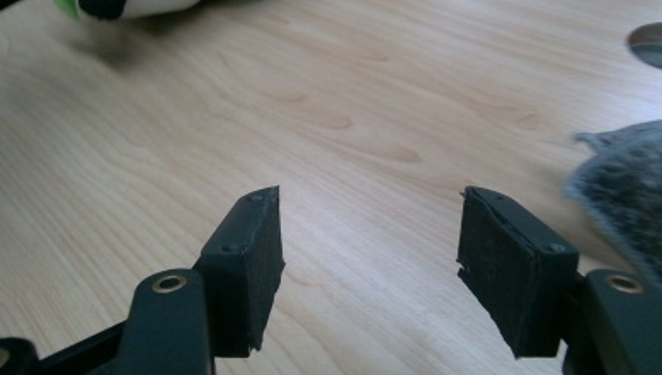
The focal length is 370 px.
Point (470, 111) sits 225 mm from the camera.
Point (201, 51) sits 305 mm from the camera.
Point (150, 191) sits 231 mm from the camera.
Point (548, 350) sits 73 mm from the camera.
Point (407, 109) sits 234 mm from the camera.
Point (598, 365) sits 61 mm from the camera.
